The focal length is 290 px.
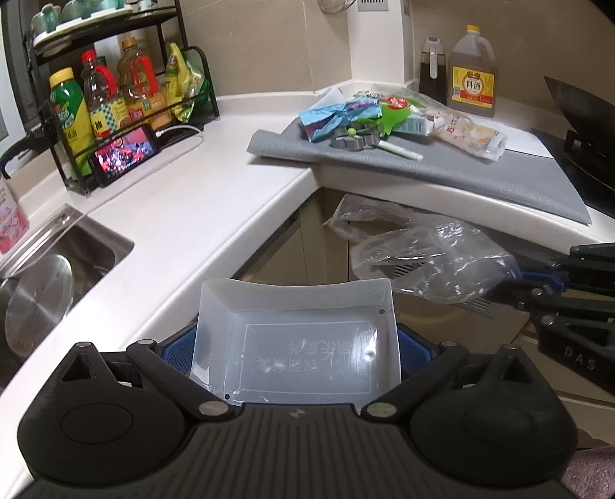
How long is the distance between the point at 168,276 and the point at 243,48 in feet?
1.892

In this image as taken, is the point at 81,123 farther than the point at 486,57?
No

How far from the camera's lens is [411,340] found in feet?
0.359

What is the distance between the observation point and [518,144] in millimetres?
382

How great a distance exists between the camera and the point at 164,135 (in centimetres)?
55.6

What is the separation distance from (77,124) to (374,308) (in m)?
0.595

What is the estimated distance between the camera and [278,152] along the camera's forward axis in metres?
0.374

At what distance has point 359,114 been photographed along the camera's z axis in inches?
16.08

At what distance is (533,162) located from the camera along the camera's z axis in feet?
1.106

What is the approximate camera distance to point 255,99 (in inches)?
23.89

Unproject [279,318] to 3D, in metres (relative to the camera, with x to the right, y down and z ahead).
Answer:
(-0.011, 0.032, 0.142)

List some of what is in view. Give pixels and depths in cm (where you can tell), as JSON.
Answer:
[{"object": "sink", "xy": [96, 252], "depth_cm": 31.6}, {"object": "dark bottle", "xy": [432, 71], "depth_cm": 56.2}, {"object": "oil jug", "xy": [472, 73], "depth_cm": 51.0}, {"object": "bottle rack", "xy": [115, 99], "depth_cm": 43.3}, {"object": "wok", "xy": [580, 119]}, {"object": "clear white plastic tray", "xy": [296, 341]}]

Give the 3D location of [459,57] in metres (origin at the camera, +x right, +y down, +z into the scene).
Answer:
(0.401, -0.502, 0.508)

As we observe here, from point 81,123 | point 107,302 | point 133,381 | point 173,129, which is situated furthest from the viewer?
point 173,129

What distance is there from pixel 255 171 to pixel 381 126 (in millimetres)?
215

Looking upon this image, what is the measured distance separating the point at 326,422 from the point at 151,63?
70.1cm

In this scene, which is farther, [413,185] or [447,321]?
[447,321]

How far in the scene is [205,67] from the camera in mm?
569
